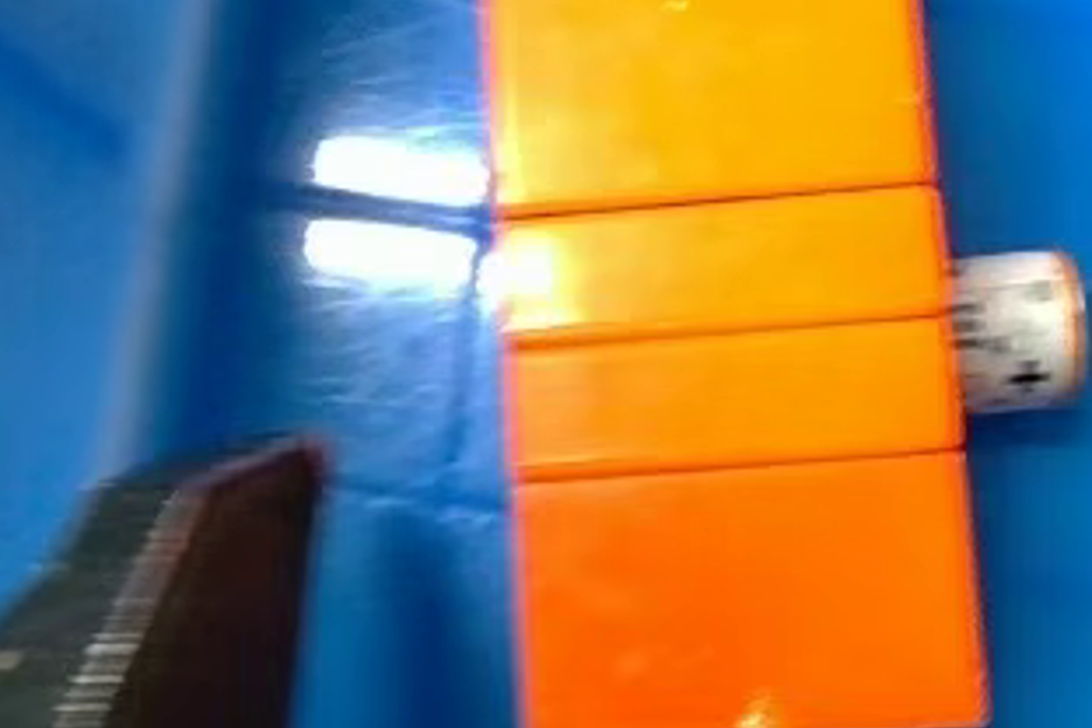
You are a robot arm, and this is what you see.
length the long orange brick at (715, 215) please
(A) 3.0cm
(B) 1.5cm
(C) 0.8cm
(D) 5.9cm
A
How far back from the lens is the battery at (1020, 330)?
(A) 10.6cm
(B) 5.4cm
A
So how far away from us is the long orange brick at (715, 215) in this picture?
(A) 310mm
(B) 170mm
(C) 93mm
C
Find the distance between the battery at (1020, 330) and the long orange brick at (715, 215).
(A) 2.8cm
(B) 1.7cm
A
